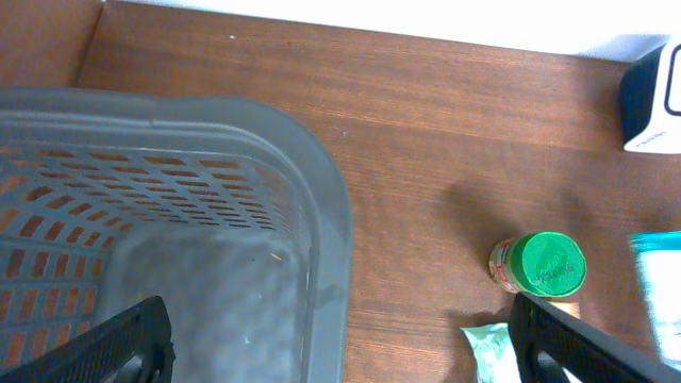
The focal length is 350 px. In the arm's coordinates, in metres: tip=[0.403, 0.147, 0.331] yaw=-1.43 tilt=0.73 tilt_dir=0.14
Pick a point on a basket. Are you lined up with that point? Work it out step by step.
Basket: at (176, 200)
Spot straight below the gripper: (339, 305)
Gap right in the picture ≈ -0.147 m
Gap up in the picture ≈ 0.081 m
Picture right, in the arm's axes = (cos(yaw), sin(yaw)) = (cos(-1.43), sin(-1.43)) = (0.140, -0.990)
Picture up, in the arm's axes = (-sin(yaw), cos(yaw)) = (0.990, 0.140)
Move = gap right * picture right + gap up * picture up = -0.147 * (0.140, -0.990) + 0.081 * (0.990, 0.140) = (0.060, 0.157) m
New position = tip + move = (0.403, 0.147) + (0.060, 0.157) = (0.463, 0.304) m
Distance to move = sqrt(0.060^2 + 0.157^2) = 0.168 m
Lined up (within 0.02 m)? 0.168 >= 0.02, so no
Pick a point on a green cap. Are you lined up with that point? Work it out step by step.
Green cap: at (547, 260)
Spot straight below the gripper: (339, 305)
Gap right in the picture ≈ 0.213 m
Gap up in the picture ≈ 0.034 m
Picture right, in the arm's axes = (cos(yaw), sin(yaw)) = (cos(-1.43), sin(-1.43)) = (0.140, -0.990)
Picture up, in the arm's axes = (-sin(yaw), cos(yaw)) = (0.990, 0.140)
Move = gap right * picture right + gap up * picture up = 0.213 * (0.140, -0.990) + 0.034 * (0.990, 0.140) = (0.063, -0.206) m
New position = tip + move = (0.403, 0.147) + (0.063, -0.206) = (0.466, -0.059) m
Distance to move = sqrt(0.063^2 + (-0.206)^2) = 0.215 m
Lined up (within 0.02 m)? 0.215 >= 0.02, so no
